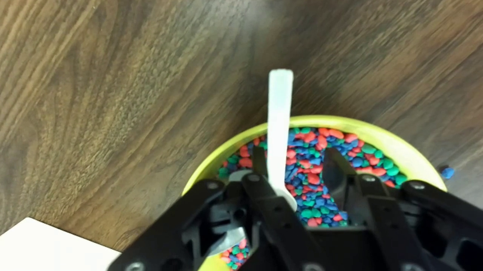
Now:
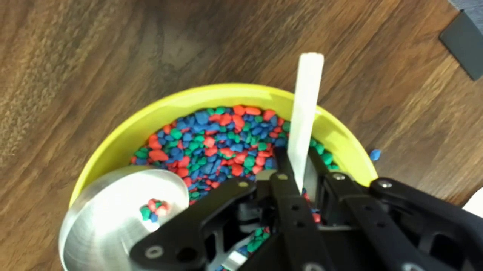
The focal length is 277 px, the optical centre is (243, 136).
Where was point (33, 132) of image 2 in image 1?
[140, 125]
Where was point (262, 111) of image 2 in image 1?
[345, 134]
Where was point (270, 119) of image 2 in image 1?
[351, 141]
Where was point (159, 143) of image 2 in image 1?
[248, 153]
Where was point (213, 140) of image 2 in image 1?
[293, 153]
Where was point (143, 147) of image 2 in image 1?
[234, 154]
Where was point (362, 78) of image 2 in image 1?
[448, 97]
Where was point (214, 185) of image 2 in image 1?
[288, 187]
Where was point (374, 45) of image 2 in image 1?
[468, 65]
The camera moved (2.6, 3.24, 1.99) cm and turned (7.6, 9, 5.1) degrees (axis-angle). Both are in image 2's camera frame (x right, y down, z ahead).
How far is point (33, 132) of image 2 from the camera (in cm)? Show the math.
Match in image 1: (140, 125)
Lens distortion: small
With the camera's turn undone = (140, 125) rotated by (-7.6, -9, -5.1) degrees = (87, 174)
Shift in x = 87 − 33 = 54 px
Pixels from centre = 87 − 243 = -156 px
Depth = (focal length × move right − pixels from centre × move ahead) / shift = (277 × 2.6 − (-156) × 1.99) / 54 = (720.2 − (-310.44)) / 54 = 1030.64 / 54 = 19.1 cm
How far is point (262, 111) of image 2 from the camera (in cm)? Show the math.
Match in image 1: (345, 134)
Lens distortion: small
With the camera's turn undone = (345, 134) rotated by (-7.6, -9, -5.1) degrees = (299, 163)
Shift in y = 163 − 111 = 52 px
Pixels from centre = 163 − 136 = 27 px
Depth = (focal length × move down − pixels from centre × move ahead) / shift = (277 × 3.24 − 27 × 1.99) / 52 = (897.48 − 53.73) / 52 = 843.75 / 52 = 16.2 cm
